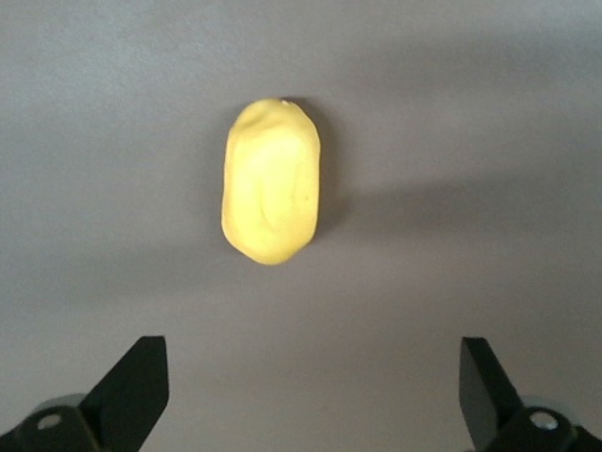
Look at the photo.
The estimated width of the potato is 0.05 m.
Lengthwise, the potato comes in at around 0.09 m.
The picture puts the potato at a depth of 0.25 m.
